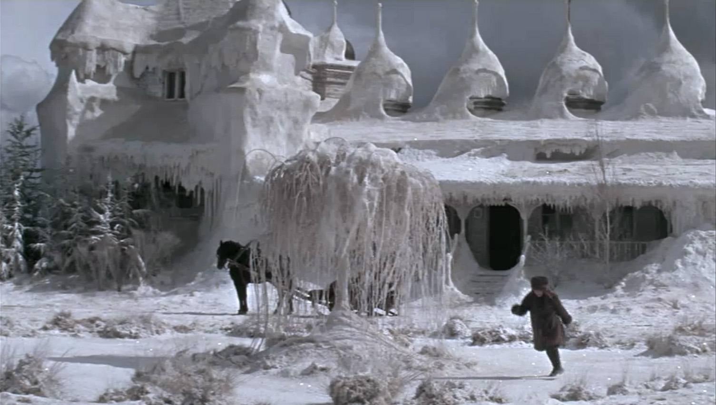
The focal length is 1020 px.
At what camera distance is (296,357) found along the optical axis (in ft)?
38.3

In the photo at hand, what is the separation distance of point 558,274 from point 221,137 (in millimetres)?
8809

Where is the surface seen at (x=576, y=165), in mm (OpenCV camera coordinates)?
(5413, -920, 25328)

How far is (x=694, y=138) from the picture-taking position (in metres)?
25.9

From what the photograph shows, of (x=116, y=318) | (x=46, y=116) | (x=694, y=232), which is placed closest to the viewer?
(x=116, y=318)

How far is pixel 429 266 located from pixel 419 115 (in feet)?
55.4

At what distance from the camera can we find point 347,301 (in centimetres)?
1249

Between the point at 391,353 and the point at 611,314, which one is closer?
the point at 391,353

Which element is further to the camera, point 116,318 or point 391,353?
point 116,318

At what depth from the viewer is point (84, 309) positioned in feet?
64.2

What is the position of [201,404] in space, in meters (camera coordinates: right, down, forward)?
(-1.39, 1.79, 9.07)

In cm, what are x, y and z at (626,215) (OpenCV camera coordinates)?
(686, 34, 2614)

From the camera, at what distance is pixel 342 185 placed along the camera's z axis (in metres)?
11.9

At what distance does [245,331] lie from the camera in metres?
14.9

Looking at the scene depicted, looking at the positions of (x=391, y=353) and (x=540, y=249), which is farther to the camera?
(x=540, y=249)

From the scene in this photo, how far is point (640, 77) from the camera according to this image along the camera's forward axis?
1136 inches

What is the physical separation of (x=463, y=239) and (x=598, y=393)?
1433 cm

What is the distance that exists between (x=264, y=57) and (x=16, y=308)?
32.1 ft

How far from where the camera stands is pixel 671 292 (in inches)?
821

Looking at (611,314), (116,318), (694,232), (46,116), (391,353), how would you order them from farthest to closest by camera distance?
(46,116)
(694,232)
(611,314)
(116,318)
(391,353)

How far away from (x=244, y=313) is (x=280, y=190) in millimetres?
6142

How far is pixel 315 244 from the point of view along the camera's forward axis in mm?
12109

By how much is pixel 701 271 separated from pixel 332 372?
42.7ft
